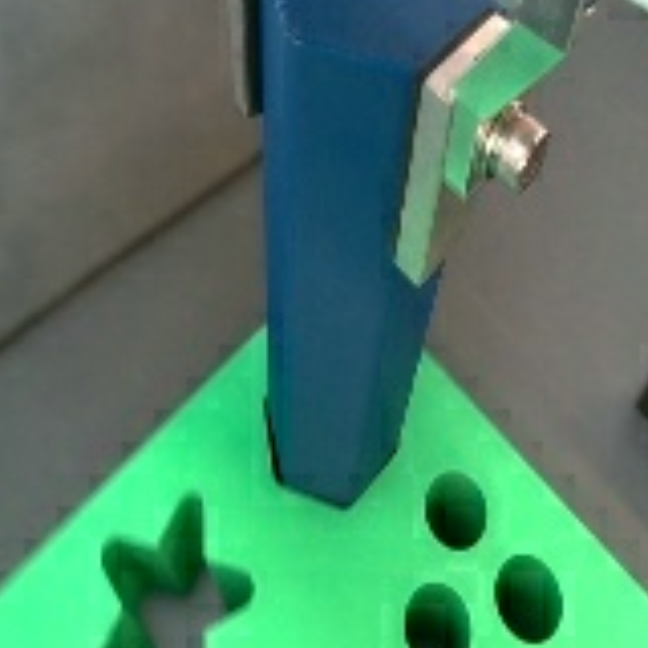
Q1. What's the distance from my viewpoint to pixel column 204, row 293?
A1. Looking through the camera, pixel column 204, row 293 is about 0.338 m away.

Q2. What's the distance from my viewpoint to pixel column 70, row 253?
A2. Looking through the camera, pixel column 70, row 253 is about 0.332 m away.

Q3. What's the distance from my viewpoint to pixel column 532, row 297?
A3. Looking through the camera, pixel column 532, row 297 is about 0.329 m away.

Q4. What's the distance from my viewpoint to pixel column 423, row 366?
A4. Looking through the camera, pixel column 423, row 366 is about 0.259 m away.

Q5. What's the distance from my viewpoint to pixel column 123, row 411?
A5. Looking through the camera, pixel column 123, row 411 is about 0.309 m away.

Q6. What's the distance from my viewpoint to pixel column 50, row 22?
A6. Looking through the camera, pixel column 50, row 22 is about 0.315 m away.

